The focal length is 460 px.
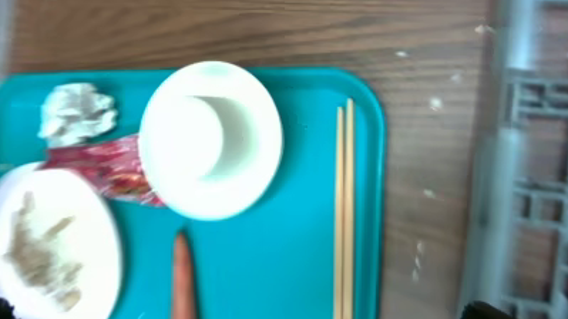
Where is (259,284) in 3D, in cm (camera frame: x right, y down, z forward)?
(-2.1, 10.3, 38.3)

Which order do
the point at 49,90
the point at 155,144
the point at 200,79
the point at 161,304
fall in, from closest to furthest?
the point at 155,144 → the point at 200,79 → the point at 161,304 → the point at 49,90

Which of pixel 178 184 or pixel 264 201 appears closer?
pixel 178 184

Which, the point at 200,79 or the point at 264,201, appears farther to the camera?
the point at 264,201

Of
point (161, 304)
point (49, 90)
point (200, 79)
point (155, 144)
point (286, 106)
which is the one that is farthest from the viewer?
point (49, 90)

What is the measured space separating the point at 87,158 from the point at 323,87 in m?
0.224

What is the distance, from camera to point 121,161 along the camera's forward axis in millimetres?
409

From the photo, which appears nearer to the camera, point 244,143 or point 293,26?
point 244,143

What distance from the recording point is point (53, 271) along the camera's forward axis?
1.452 ft

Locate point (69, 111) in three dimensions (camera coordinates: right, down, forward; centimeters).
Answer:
(-19.6, -4.3, 40.2)

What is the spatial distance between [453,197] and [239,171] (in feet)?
0.498

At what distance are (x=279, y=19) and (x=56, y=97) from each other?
0.709 feet

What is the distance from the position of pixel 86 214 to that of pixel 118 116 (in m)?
0.100

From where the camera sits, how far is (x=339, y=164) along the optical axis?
36.0 centimetres

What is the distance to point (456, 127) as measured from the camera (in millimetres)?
339

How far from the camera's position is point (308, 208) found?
1.214 ft

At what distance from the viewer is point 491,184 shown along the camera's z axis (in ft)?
1.075

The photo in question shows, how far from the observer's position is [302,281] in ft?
1.220

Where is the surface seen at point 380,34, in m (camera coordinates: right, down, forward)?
(0.072, -0.094, 0.355)

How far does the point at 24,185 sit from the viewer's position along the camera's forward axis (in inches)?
17.70

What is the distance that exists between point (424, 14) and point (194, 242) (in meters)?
0.259

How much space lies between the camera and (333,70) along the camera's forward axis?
13.74 inches

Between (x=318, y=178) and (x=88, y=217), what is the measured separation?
22.5cm
